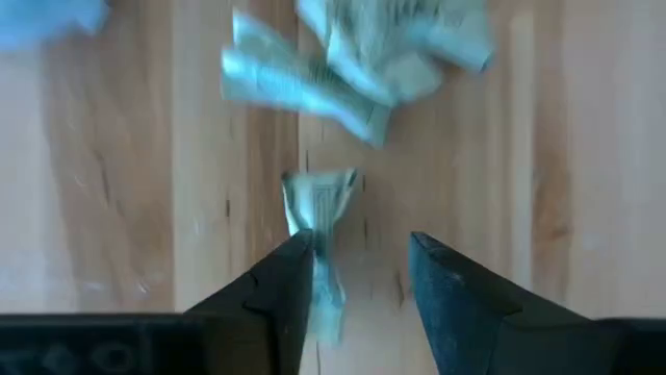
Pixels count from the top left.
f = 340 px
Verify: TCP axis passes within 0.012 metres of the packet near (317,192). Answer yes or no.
No.
